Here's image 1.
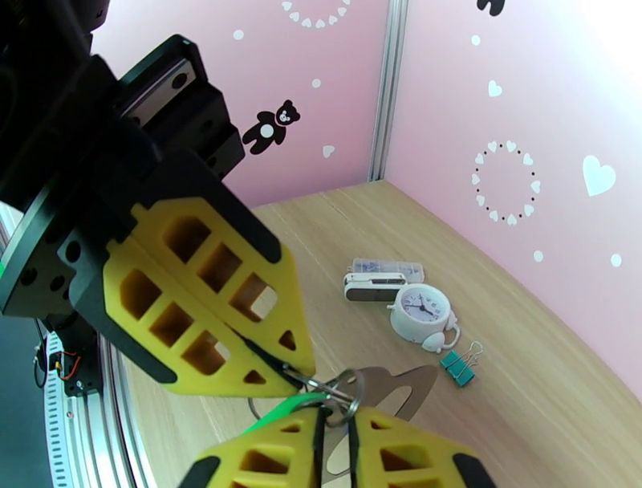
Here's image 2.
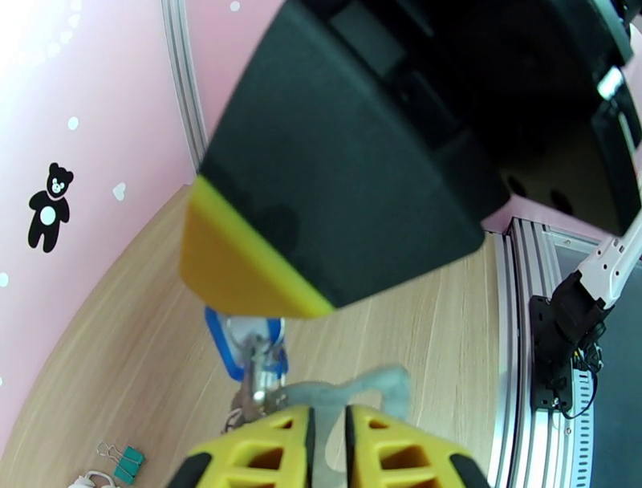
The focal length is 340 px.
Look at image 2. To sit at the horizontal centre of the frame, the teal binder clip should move right.
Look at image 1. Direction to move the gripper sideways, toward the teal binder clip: right.
